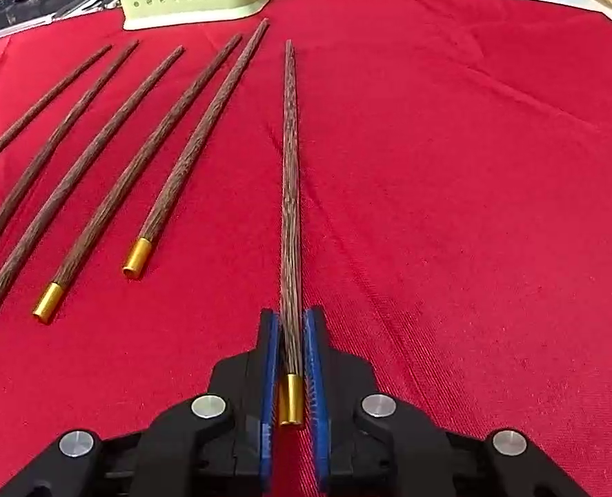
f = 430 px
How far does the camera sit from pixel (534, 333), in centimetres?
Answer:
approximately 12.8cm
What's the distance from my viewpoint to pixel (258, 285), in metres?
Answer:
approximately 0.149m
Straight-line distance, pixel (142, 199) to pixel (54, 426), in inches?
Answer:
approximately 4.2in
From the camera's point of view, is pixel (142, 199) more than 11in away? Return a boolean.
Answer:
false
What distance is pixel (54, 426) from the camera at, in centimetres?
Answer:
approximately 11.5cm
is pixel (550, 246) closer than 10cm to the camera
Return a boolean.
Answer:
false
